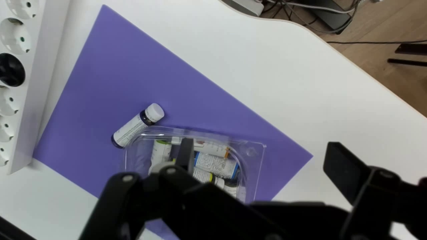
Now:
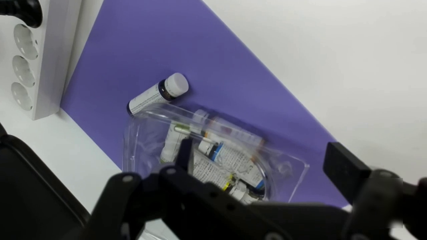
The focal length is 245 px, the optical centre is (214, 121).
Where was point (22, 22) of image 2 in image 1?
[1, 84]
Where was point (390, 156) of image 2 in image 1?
[312, 132]
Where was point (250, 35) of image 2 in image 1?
[205, 67]
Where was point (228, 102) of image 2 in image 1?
[197, 118]
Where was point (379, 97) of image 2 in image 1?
[295, 94]
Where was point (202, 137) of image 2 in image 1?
hidden
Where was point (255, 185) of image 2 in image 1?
[231, 176]
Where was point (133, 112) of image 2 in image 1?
[119, 143]
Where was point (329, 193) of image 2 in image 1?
[282, 169]
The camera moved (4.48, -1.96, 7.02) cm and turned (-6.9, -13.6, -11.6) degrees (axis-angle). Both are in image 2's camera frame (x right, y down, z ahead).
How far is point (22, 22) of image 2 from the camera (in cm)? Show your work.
Match in image 1: (1, 84)
Lens distortion: small
Without the rotation = (1, 84) rotated by (6.9, 13.6, 11.6) degrees = (94, 29)
Parallax in x = 94 - 22 = 72 px
Pixels from centre = 94 - 214 = -120 px
Depth = (focal length * move right - pixels from centre * move ahead) / parallax = (245 * 4.48 - (-120) * 7.02) / 72 = (1097.6 - (-842.4)) / 72 = 1940 / 72 = 26.9 cm
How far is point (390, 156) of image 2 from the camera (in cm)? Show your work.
Match in image 1: (312, 132)
Lens distortion: small
Without the rotation = (312, 132) rotated by (6.9, 13.6, 11.6) degrees = (385, 131)
Parallax in y = 131 - 156 = -25 px
Pixels from centre = 131 - 121 = 10 px
Depth = (focal length * move down - pixels from centre * move ahead) / parallax = (245 * (-1.96) - 10 * 7.02) / (-25) = (-480.2 - 70.2) / (-25) = -550.4 / (-25) = 22.0 cm
